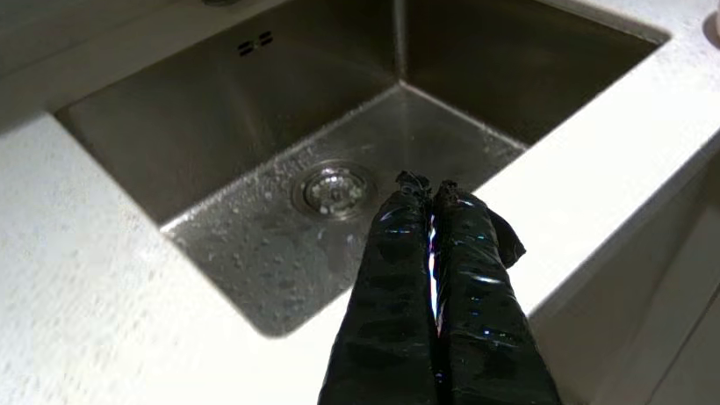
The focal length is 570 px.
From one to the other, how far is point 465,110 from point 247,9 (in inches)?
12.95

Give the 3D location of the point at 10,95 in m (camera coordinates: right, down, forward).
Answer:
(-0.361, -0.110, 0.609)

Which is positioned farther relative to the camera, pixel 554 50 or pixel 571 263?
pixel 554 50

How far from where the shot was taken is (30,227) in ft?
1.53

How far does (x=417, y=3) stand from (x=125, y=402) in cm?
64.4

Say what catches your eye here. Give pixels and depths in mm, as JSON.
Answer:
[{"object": "white stone desk", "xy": [72, 292], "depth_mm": 412}, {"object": "steel sink", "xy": [354, 107], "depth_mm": 868}]

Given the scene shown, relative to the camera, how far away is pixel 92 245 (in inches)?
17.44

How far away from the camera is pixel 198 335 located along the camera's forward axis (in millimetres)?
375

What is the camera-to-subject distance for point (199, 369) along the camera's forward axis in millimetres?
355

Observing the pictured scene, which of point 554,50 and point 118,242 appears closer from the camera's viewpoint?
point 118,242

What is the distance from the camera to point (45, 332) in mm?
391

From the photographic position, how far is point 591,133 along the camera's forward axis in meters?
0.48

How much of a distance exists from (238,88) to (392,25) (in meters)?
0.25

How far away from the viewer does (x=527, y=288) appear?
0.38 metres

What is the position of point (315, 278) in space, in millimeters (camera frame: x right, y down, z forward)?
(-52, 91, 681)

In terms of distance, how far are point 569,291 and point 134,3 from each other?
58.6 centimetres

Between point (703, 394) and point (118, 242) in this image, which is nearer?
point (118, 242)

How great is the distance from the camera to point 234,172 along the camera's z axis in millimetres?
784
